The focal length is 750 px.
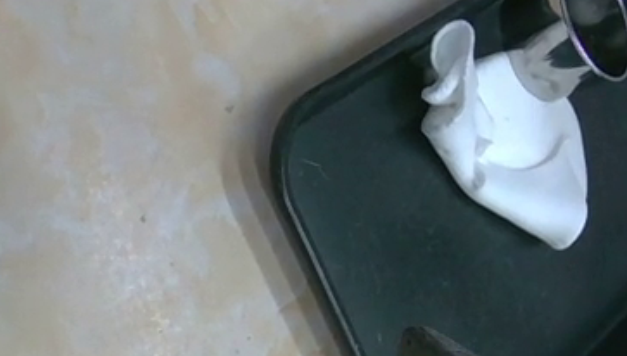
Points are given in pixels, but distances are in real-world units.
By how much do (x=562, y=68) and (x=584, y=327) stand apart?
0.522ft

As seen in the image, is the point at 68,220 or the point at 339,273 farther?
the point at 339,273

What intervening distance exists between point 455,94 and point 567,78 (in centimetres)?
8.0

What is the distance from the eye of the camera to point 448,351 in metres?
0.135

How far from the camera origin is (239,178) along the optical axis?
1.078 ft

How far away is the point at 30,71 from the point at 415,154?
202 millimetres

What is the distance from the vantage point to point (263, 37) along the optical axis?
34.3cm

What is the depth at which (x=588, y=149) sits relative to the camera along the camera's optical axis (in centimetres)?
48.9

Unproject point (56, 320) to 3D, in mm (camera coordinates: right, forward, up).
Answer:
(-98, 270, -54)

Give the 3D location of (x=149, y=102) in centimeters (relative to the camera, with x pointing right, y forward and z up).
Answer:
(-6.8, 30.3, 3.1)

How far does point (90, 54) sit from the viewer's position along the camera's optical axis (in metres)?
0.289

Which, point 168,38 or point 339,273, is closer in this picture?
point 168,38

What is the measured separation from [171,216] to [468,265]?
0.592 ft

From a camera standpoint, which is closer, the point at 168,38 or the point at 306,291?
the point at 168,38

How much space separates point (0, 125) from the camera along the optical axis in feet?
0.864

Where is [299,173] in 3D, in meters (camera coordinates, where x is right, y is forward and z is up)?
(-0.008, 0.348, 0.002)

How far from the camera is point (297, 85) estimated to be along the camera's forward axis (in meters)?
0.353

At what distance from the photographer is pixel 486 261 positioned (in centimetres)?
42.4

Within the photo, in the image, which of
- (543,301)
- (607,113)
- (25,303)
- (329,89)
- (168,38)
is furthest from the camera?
(607,113)

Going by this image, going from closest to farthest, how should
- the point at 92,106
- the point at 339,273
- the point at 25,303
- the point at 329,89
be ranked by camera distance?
1. the point at 25,303
2. the point at 92,106
3. the point at 329,89
4. the point at 339,273

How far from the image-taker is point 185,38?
31.7 centimetres

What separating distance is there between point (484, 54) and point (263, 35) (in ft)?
0.460

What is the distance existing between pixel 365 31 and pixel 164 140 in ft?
0.413
